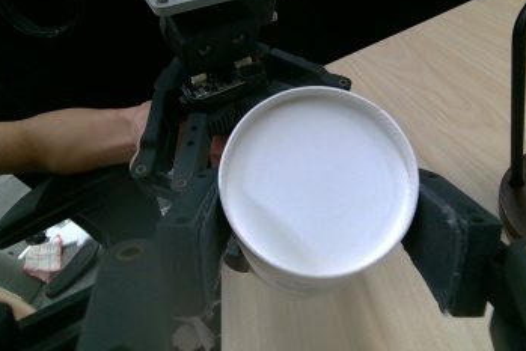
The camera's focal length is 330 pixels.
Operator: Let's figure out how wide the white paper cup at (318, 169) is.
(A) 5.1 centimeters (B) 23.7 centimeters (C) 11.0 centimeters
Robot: A
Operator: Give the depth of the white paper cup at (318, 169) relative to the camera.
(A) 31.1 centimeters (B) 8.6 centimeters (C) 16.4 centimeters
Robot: B
